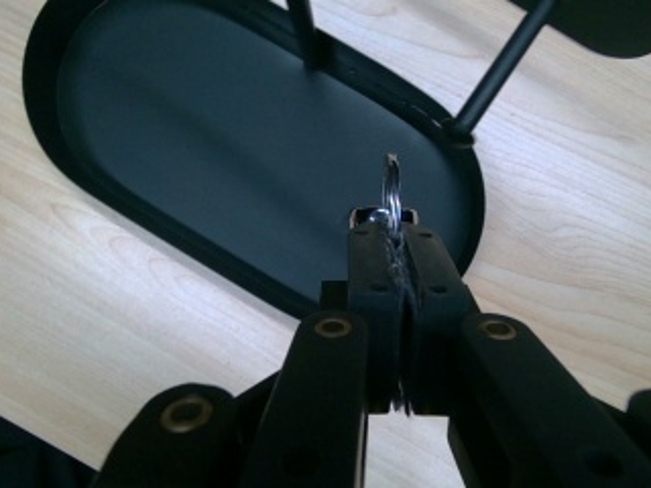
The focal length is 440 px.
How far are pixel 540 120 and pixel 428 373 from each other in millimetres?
256

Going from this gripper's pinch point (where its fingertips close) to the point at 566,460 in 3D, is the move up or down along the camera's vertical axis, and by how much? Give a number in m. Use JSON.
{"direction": "down", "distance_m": 0.017}

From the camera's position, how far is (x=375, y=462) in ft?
0.954

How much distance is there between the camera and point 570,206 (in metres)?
0.276

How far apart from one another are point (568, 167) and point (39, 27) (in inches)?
13.64

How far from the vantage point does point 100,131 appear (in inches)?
11.93

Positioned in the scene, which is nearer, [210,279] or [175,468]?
[175,468]

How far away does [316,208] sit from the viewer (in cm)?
29.2

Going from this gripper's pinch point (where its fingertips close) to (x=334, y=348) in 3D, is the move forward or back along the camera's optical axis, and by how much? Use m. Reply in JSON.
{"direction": "back", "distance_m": 0.043}

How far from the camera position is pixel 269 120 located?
29.3 cm

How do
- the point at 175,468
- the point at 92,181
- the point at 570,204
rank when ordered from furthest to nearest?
the point at 92,181
the point at 570,204
the point at 175,468

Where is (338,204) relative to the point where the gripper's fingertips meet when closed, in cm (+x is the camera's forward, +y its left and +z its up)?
(17.9, 0.7, 3.2)

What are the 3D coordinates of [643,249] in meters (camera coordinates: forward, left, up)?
(0.273, -0.207, -0.003)

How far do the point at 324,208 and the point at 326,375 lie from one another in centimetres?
23.3

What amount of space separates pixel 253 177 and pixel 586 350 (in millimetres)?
246

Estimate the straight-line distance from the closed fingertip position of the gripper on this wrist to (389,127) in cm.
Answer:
19.5

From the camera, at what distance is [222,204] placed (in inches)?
11.69

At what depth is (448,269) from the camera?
8.7 centimetres

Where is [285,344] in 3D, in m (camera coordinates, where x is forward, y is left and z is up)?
(0.295, 0.026, -0.067)

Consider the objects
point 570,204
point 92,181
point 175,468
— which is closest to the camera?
point 175,468

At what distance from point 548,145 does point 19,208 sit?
353mm

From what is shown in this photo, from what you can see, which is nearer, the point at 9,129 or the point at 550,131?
the point at 550,131

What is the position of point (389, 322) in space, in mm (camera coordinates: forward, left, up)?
(79, -12, -14)

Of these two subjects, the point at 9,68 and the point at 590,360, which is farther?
the point at 9,68

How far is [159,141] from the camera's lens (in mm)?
300

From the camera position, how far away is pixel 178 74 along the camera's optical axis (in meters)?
0.298

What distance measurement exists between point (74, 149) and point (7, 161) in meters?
0.047
